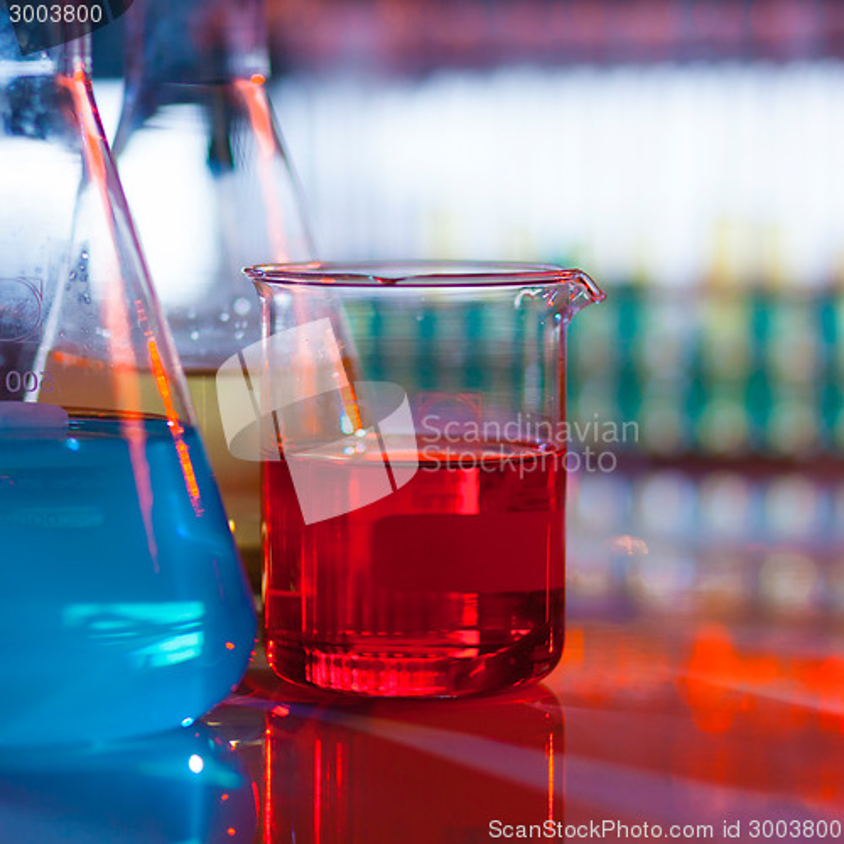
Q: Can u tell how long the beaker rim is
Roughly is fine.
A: 6 cm
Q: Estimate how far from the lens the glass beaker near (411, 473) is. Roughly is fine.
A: 32 cm
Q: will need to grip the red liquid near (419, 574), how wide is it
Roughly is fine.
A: 5 cm
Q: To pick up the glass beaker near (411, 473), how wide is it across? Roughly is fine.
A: 5 cm
